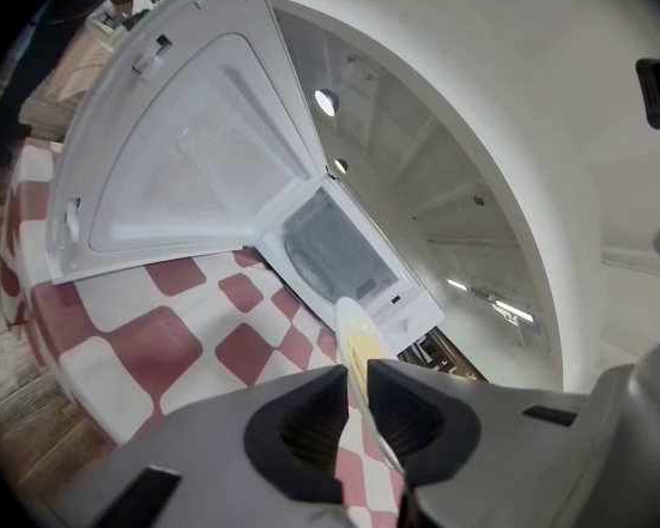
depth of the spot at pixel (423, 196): 3.82 meters.
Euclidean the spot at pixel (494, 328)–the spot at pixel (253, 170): 6.10 meters.
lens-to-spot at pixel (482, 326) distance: 3.95 meters.
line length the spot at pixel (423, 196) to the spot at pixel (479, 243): 1.67 meters.
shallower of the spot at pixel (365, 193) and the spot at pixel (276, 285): The spot at pixel (276, 285).
